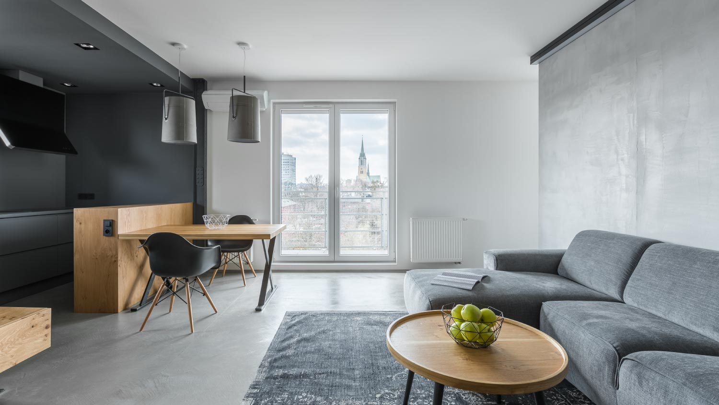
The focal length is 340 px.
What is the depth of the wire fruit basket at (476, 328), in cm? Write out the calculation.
Opposite edges: (442, 318), (504, 318)
Physical span ≈ 25.7 cm
Span in the image = 504 - 442 = 62 px
Distance from the camera = focal length * physical span / span in the image = 340 * 25.7 / 62 = 140.9 cm
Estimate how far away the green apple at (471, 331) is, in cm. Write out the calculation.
Opposite edges: (459, 329), (480, 329)
Physical span ≈ 8.3 cm
Span in the image = 480 - 459 = 21 px
Distance from the camera = focal length * physical span / span in the image = 340 * 8.3 / 21 = 134.4 cm
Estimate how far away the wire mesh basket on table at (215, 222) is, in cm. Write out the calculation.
Opposite edges: (202, 217), (230, 217)
Physical span ≈ 29.1 cm
Span in the image = 230 - 202 = 28 px
Distance from the camera = focal length * physical span / span in the image = 340 * 29.1 / 28 = 353.4 cm
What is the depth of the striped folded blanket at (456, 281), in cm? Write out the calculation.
Opposite edges: (431, 283), (487, 276)
Physical span ≈ 40.8 cm
Span in the image = sqrt((487 - 431)^2 + (283 - 276)^2) = 56 px
Distance from the camera = focal length * physical span / span in the image = 340 * 40.8 / 56 = 247.7 cm
